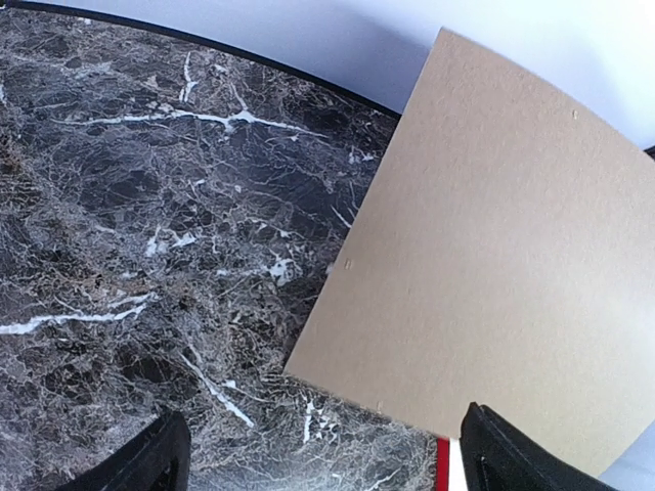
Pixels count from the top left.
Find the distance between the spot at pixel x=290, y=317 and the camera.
About 31.2 cm from the camera.
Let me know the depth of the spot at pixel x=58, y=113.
The camera is 23.5 cm from the spot at pixel x=58, y=113.
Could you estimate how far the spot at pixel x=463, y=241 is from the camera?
About 24.4 cm from the camera.
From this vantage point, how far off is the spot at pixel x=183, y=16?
It's 32.0 cm away.
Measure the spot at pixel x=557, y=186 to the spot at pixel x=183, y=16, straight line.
It's about 41.2 cm.
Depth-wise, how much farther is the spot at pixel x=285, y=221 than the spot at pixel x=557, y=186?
Depth difference is 10.8 cm.
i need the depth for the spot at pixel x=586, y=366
Looks like 21.9 cm.
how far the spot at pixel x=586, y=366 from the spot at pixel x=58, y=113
Just about 50.0 cm.
